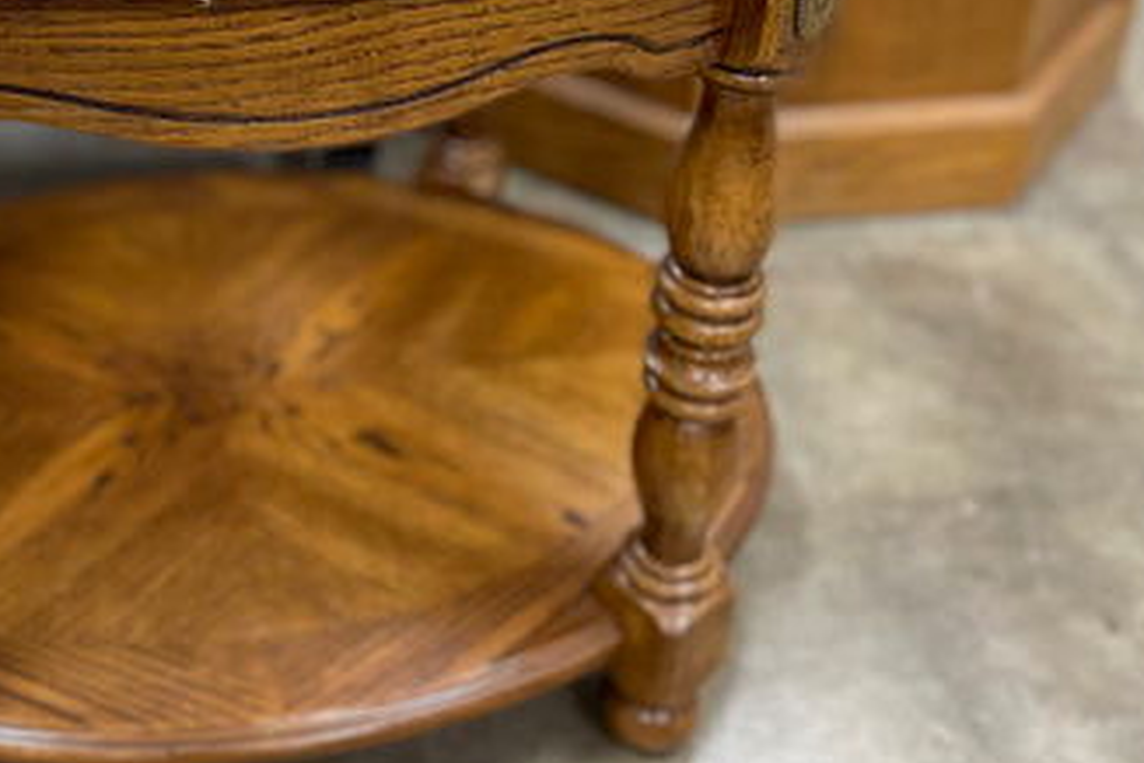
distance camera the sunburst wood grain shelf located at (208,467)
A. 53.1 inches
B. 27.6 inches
A

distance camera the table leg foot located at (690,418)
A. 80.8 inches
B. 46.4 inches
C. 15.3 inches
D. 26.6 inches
B

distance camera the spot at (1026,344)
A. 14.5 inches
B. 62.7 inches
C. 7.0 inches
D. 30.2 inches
B

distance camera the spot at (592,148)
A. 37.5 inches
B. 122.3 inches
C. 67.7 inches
C

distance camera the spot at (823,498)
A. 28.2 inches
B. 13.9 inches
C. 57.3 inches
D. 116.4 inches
C

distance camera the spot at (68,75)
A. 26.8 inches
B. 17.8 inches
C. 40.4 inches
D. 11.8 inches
C

